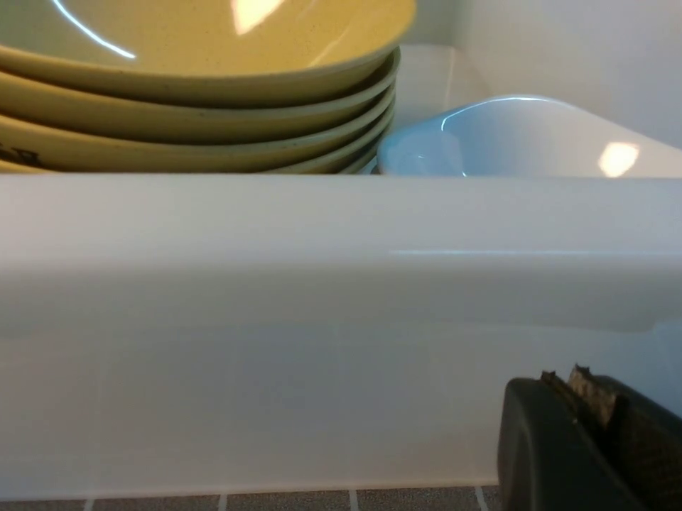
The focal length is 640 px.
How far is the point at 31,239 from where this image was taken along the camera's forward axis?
0.396 feet

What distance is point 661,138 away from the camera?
0.33 meters

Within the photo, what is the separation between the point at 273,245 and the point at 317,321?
2.1cm

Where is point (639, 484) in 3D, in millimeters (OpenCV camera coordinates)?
(39, 30, 86)

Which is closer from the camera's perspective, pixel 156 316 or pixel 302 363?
pixel 156 316

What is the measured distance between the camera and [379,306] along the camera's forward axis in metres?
0.13

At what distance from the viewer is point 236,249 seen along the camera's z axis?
122 mm

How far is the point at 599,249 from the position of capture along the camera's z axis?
5.11 inches

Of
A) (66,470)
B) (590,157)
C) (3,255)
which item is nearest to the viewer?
(3,255)

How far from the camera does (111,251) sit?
0.12m

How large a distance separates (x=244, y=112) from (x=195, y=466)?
12.2cm

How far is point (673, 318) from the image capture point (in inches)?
5.51

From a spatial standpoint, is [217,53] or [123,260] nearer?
[123,260]

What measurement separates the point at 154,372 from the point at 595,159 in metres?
0.22

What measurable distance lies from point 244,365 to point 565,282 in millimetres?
81

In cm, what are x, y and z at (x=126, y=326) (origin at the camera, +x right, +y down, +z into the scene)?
(-4.5, 1.5, 13.2)

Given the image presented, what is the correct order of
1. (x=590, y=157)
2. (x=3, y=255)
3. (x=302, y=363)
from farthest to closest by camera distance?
(x=590, y=157) > (x=302, y=363) > (x=3, y=255)

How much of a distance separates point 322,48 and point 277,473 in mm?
208

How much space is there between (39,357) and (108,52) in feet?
0.72

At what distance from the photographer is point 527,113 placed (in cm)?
30.1

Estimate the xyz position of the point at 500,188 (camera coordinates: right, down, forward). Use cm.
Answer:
(3.5, -1.5, 14.1)

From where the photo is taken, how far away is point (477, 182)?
141 mm

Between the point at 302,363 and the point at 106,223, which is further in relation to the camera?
the point at 302,363
